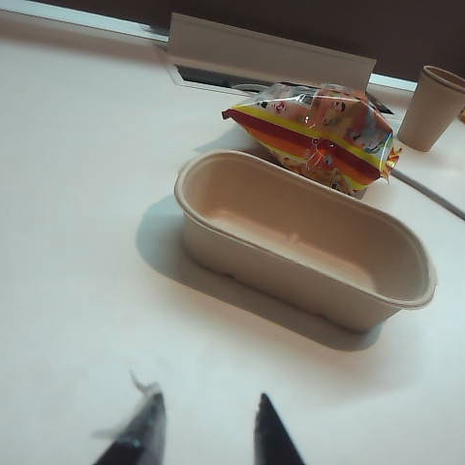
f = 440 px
1. After going 10 cm forward, am I still short of the bag @ (x=316, y=136)? Answer yes or no.
Yes.
2. gripper has to go right for the bag @ (x=316, y=136)? Answer yes or no.
Yes.
3. Measure the gap from the fingertips to the box @ (x=255, y=266). Answer in cm.
19.3
